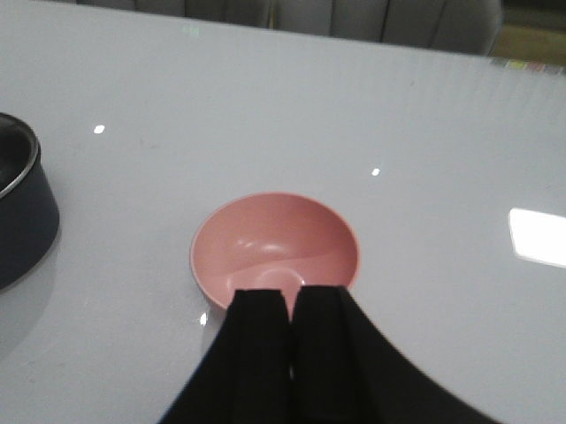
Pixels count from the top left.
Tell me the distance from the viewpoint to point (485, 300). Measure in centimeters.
38.4
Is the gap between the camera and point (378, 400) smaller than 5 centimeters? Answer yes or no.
No.
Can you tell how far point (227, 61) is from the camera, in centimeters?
72.7
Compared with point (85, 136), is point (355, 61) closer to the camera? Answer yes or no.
No.
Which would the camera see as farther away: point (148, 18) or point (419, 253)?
point (148, 18)
